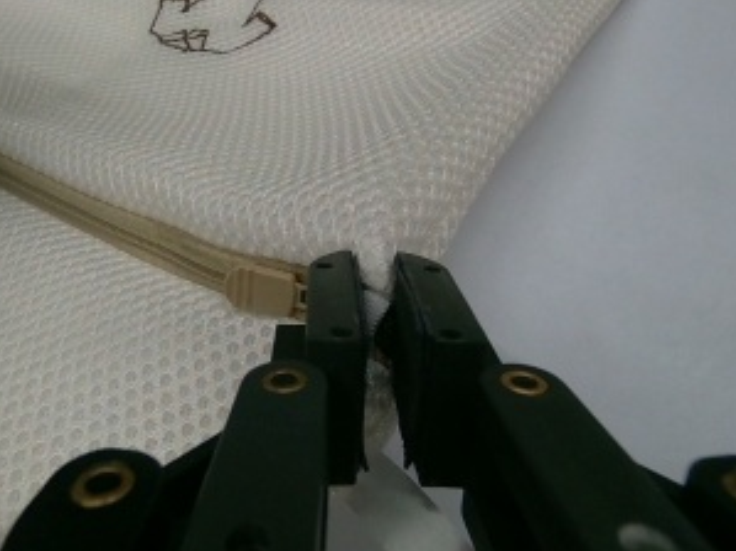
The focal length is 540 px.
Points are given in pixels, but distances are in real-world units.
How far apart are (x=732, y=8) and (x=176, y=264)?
0.759 feet

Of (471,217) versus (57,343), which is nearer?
(57,343)

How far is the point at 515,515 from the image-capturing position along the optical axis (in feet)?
0.212

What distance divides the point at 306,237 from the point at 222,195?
2.5 centimetres

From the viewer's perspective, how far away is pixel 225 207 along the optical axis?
11.8 cm

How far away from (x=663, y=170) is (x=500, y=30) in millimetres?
66

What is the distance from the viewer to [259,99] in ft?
0.553

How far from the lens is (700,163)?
0.570 feet

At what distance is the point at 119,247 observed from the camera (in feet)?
0.437

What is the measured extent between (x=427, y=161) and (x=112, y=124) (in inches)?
4.02

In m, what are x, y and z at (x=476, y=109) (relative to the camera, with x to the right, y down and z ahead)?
(0.027, -0.042, 0.137)

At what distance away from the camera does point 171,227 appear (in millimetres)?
127

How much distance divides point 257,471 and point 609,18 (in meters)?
0.227

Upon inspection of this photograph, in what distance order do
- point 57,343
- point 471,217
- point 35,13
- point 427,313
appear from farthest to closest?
point 35,13, point 471,217, point 57,343, point 427,313

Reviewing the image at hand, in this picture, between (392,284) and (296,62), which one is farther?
(296,62)

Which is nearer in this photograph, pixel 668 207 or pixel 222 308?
pixel 222 308

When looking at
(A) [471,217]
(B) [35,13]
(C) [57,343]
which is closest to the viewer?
(C) [57,343]

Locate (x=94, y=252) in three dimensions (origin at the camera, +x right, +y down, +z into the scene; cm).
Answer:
(-7.1, -0.6, 13.4)

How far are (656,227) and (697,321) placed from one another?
0.100 ft

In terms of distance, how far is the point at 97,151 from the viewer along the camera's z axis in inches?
5.59

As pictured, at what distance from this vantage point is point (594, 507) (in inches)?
2.00

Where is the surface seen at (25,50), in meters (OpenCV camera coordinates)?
(-0.127, -0.084, 0.189)

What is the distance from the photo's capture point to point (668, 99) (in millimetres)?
190
